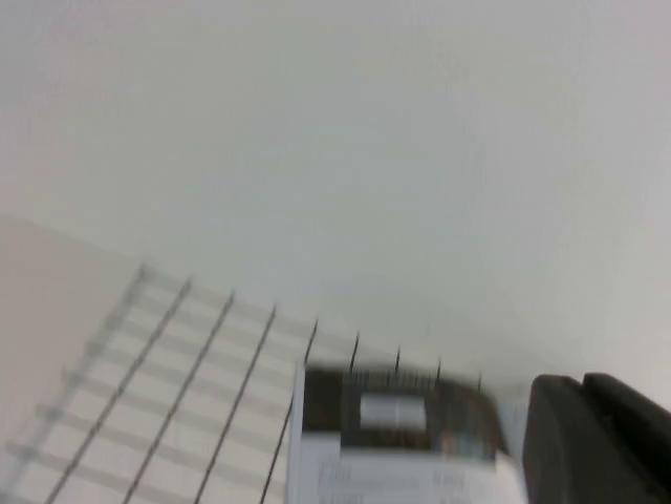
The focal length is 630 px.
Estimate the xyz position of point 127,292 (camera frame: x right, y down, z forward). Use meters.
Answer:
(-0.212, 0.033, 0.661)

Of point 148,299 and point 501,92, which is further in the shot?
point 148,299

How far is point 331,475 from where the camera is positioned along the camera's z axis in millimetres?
559

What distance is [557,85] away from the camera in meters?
0.48

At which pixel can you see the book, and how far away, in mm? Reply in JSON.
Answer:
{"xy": [398, 442], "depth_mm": 599}

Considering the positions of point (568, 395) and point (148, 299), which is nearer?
point (568, 395)

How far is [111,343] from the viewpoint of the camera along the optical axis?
60.5 centimetres

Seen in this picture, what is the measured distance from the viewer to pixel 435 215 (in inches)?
22.92

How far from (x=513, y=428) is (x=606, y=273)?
0.18 m

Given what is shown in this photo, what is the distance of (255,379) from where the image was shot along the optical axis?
2.056 feet

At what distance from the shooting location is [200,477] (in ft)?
1.73

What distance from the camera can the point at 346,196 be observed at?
585mm

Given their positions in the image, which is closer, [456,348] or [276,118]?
[276,118]

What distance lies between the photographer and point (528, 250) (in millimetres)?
591

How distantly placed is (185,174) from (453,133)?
25.1 cm

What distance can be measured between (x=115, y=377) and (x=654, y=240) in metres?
0.50

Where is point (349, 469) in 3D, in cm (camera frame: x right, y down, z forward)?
(1.6, 18.7, 56.6)

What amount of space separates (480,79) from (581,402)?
42.5 cm
